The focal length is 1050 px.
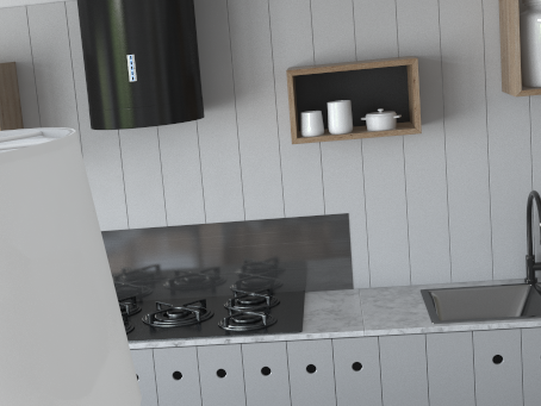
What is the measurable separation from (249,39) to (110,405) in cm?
308

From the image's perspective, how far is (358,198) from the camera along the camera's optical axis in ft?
13.2

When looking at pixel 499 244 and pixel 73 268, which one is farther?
pixel 499 244

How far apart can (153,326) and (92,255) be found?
2790mm

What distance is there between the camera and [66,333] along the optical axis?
94 cm

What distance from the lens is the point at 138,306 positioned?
401 centimetres

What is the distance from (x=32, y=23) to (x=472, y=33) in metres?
1.64

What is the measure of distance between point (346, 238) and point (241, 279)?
1.42 feet

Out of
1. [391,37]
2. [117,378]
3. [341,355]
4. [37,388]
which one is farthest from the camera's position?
[391,37]

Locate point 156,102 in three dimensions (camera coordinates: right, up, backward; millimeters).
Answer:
(-394, 343, -3608)

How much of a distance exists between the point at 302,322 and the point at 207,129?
2.80ft

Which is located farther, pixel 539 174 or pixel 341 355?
pixel 539 174

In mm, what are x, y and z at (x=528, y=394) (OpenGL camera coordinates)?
(846, -634, -3547)

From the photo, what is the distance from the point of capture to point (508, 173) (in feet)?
13.1

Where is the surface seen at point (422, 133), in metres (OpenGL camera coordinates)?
(0.56, 0.25, -3.99)

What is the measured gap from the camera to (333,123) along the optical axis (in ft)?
12.4

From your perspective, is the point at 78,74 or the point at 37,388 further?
the point at 78,74

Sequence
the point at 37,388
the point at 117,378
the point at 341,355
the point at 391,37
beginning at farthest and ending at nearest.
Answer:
1. the point at 391,37
2. the point at 341,355
3. the point at 117,378
4. the point at 37,388

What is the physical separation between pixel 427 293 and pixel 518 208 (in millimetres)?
469

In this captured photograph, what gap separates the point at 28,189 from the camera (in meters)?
0.92

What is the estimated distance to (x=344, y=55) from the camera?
13.0 ft

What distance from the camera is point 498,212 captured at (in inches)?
158

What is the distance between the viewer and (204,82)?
3.99 meters
